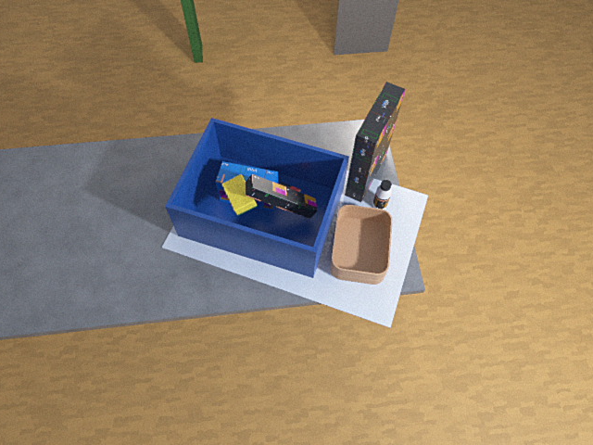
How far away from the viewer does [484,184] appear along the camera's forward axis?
231.7 centimetres

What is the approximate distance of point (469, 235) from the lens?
2195 millimetres

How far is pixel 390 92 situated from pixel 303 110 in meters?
1.229

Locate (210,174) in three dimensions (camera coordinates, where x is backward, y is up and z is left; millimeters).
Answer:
(-1520, 142, 255)

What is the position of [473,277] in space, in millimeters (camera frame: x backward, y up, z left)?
(-2104, -230, -737)

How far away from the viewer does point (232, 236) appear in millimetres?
1317

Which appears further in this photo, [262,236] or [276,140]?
[276,140]

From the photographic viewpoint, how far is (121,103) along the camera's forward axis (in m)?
2.512

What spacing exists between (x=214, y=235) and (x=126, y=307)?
0.978 ft

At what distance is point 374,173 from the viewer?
1.500 meters

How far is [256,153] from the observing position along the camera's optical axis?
4.862 ft

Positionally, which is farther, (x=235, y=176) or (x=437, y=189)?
(x=437, y=189)

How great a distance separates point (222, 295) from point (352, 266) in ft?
1.183

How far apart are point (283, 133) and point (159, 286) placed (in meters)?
0.608

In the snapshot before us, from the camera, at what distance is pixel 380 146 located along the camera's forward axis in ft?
4.419

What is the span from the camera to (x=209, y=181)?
1520 millimetres

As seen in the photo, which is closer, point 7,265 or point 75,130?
point 7,265
